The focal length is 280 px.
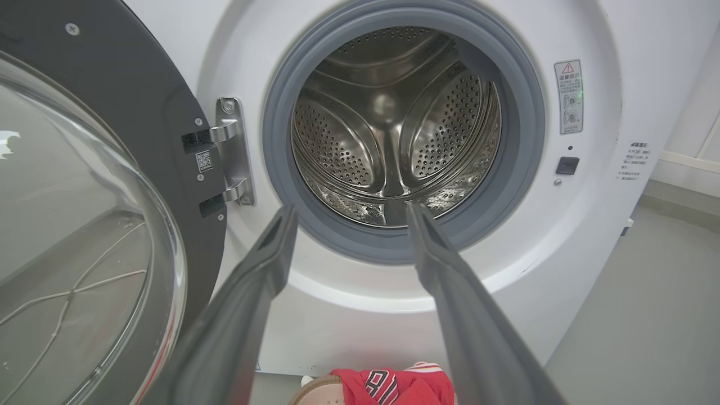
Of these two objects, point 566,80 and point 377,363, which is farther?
point 377,363

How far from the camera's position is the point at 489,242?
40.0 cm

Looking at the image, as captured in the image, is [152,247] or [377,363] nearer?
[152,247]

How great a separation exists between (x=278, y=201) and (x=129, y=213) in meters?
0.18

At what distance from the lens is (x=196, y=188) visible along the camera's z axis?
29.2 centimetres

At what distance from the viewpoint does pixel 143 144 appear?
0.24 meters

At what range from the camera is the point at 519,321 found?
0.44 metres

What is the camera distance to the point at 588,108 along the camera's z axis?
1.009 ft

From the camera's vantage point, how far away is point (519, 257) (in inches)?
15.79

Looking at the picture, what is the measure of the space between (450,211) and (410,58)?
39.9 centimetres

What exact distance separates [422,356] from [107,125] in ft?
1.79

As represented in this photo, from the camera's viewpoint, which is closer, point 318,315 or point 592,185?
point 592,185

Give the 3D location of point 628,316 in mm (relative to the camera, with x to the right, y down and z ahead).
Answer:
(718, 323, 702)

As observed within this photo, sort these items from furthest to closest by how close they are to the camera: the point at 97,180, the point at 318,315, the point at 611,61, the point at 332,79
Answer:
the point at 332,79, the point at 318,315, the point at 611,61, the point at 97,180

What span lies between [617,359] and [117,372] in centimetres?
91.2

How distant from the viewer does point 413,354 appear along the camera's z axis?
493mm

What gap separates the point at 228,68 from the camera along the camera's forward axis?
31.0 cm

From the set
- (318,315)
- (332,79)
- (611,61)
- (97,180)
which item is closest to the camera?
(97,180)

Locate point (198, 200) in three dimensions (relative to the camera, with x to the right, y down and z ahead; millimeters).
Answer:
(-173, 5, 298)

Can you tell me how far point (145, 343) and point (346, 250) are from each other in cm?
25.3

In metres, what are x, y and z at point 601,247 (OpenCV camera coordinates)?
(0.332, 0.070, 0.367)

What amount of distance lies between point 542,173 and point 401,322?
0.31 metres

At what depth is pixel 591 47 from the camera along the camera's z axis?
27.6 cm
